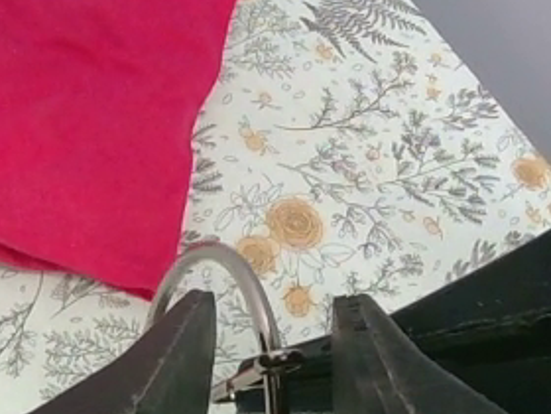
distance camera to point (166, 371): 100 mm
point (433, 2) depth value: 712 mm
point (244, 162)-point (410, 68) closer to camera: point (244, 162)
